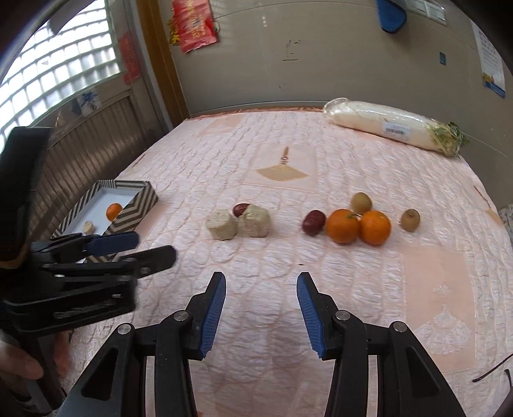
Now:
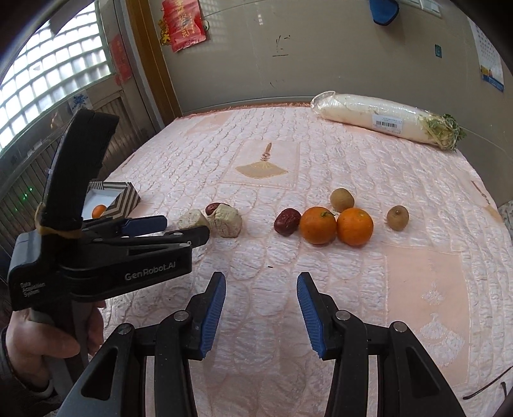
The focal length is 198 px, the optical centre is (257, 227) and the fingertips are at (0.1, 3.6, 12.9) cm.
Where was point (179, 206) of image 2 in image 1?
[202, 206]
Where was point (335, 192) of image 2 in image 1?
[356, 196]
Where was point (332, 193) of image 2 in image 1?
[351, 196]
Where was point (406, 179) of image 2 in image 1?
[415, 184]
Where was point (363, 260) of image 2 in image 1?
[382, 258]
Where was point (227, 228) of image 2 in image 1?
[258, 227]
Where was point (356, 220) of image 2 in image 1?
[377, 222]
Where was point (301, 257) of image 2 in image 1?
[328, 255]
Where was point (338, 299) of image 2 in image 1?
[363, 293]
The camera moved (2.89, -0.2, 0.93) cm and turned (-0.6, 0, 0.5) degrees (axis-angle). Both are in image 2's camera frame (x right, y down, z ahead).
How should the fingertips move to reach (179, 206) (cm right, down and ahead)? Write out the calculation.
Same point in image 1: (202, 206)
Lens distortion: too large to triangulate
Depth ≈ 24.7 cm
Right of the camera ≈ -10.3 cm
Down from the camera ≈ -2.9 cm
From the fingertips = (right, down, depth) - fingertips = (-10.3, -2.9, 24.7) - (0.1, 3.6, 12.9) = (-10.4, -6.5, 11.8) cm
Is that point where the fingertips would close? no
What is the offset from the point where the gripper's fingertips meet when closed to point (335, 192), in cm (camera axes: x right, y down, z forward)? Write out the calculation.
Same point in image 1: (356, 196)
Lens distortion: too large to triangulate
Depth ≈ 18.8 cm
Right of the camera ≈ 7.9 cm
Down from the camera ≈ -3.6 cm
From the fingertips = (right, down, depth) - fingertips = (7.9, -3.6, 18.8) - (0.1, 3.6, 12.9) = (7.8, -7.2, 5.9) cm
Is that point where the fingertips would close? no
